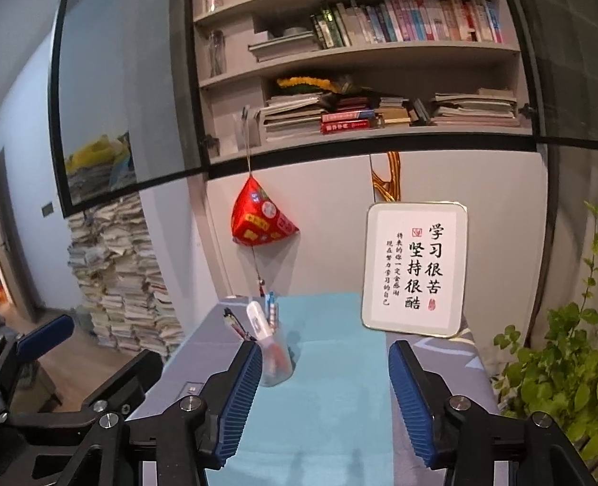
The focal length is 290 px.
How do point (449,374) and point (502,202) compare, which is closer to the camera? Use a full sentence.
Of point (502,202) and point (449,374), the one nearer the lens is point (449,374).
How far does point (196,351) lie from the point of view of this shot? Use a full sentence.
The distance between the lens and point (196,351) is 55.2 cm.
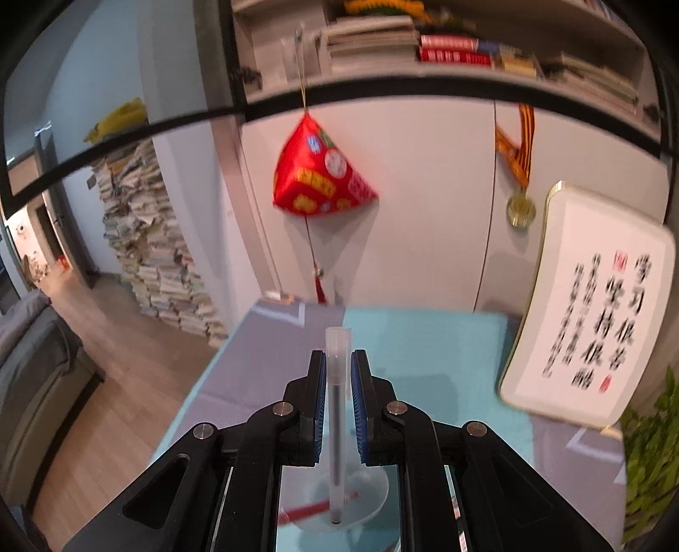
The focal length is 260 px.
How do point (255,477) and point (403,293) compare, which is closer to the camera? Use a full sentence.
Of point (403,293) and point (255,477), the one nearer the lens is point (255,477).
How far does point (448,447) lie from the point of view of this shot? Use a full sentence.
The distance between the lens and point (448,447) is 6.4 cm.
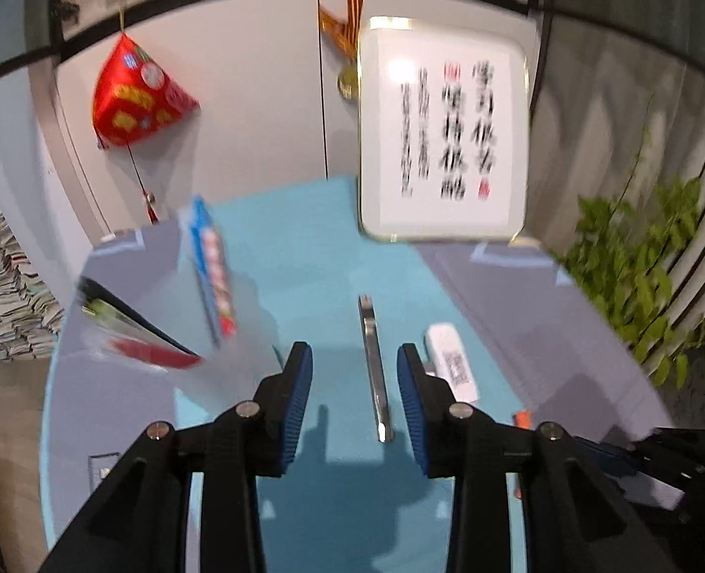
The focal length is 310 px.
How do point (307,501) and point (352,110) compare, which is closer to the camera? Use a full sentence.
Of point (352,110) and point (307,501), the one nearer the lens is point (307,501).
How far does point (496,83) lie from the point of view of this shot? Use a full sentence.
The distance between the lens and point (496,83) is 25.2 cm.
